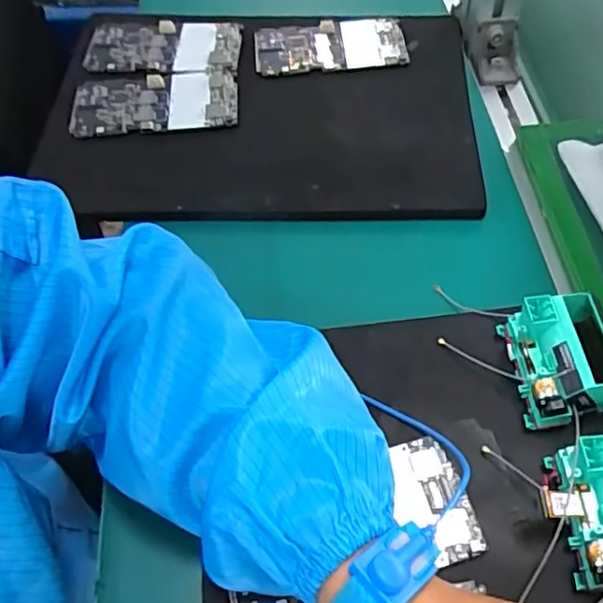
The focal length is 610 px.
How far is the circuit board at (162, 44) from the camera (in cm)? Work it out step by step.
Edge pixels: (88, 45), (241, 45)
Actual size: about 13.3 cm
Size in pixels = 241 - 88 = 153 px
Distance from the camera = focal length * actual size / size in pixels = 610 * 13.3 / 153 = 53.0 cm
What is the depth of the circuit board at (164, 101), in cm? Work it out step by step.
Edge pixels: (71, 109), (238, 97)
Actual size: about 13.4 cm
Size in pixels = sqrt((238 - 71)^2 + (109 - 97)^2) = 167 px
Distance from the camera = focal length * actual size / size in pixels = 610 * 13.4 / 167 = 48.9 cm
